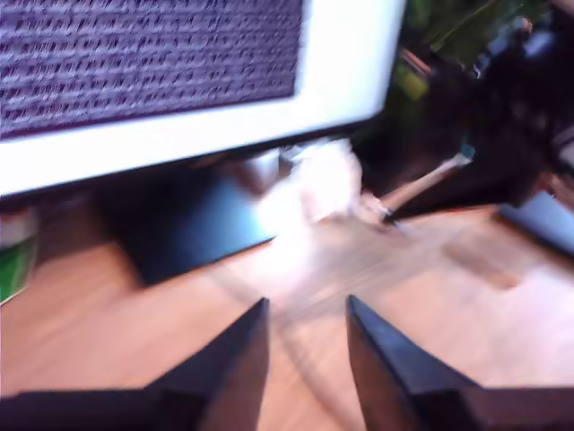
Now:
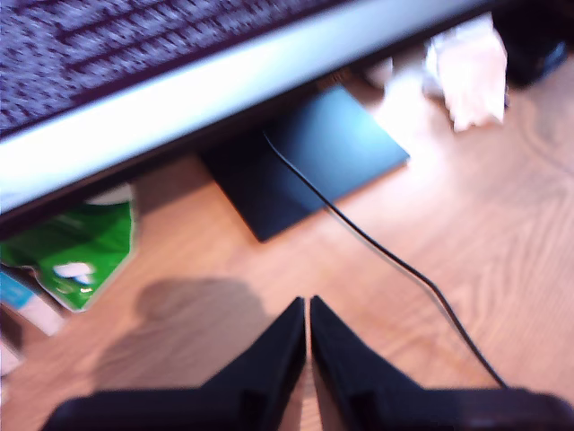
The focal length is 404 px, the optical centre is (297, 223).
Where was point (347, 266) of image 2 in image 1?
[218, 306]
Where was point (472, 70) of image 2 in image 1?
[332, 177]
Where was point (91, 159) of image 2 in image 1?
[7, 181]
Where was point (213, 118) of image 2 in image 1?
[111, 169]
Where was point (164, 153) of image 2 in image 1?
[67, 188]
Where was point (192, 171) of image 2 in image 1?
[97, 231]
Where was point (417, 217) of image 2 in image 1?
[282, 274]
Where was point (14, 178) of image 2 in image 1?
out of view
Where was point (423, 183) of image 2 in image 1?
[291, 251]
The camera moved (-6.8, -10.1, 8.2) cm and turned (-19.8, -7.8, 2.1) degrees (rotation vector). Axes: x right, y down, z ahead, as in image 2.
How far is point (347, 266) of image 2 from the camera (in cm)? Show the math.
Match in image 1: (218, 306)
Lens distortion: small
Without the rotation = (218, 306) rotated by (19.8, 7.8, -2.1) degrees = (275, 166)
Parallax in y = 166 - 266 = -100 px
Pixels from centre = 166 - 223 = -57 px
Depth = (focal length × move down - pixels from centre × move ahead) / parallax = (404 × (-10.1) - (-57) × 8.2) / (-100) = (-4080.4 - (-467.4)) / (-100) = -3613 / (-100) = 36.1 cm
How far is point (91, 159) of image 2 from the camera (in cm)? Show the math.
Match in image 1: (7, 181)
Lens distortion: small
Without the rotation = (7, 181) rotated by (19.8, 7.8, -2.1) degrees = (58, 49)
Parallax in y = 49 - 159 = -110 px
Pixels from centre = 49 - 223 = -174 px
Depth = (focal length × move down - pixels from centre × move ahead) / parallax = (404 × (-10.1) - (-174) × 8.2) / (-110) = (-4080.4 - (-1426.8)) / (-110) = -2653.6 / (-110) = 24.1 cm
